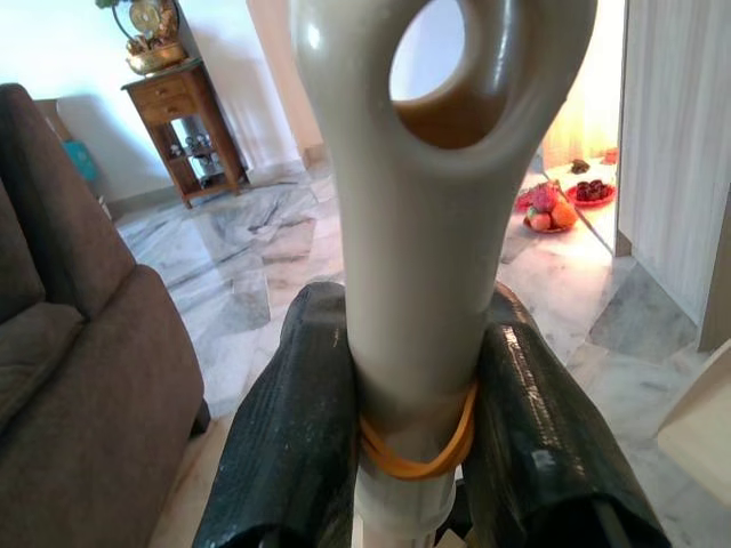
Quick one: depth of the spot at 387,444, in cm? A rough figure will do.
roughly 7 centimetres
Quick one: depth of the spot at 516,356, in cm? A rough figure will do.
roughly 7 centimetres
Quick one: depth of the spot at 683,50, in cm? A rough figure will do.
roughly 86 centimetres
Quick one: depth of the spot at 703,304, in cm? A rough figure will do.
roughly 95 centimetres
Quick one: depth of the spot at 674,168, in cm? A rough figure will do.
roughly 96 centimetres
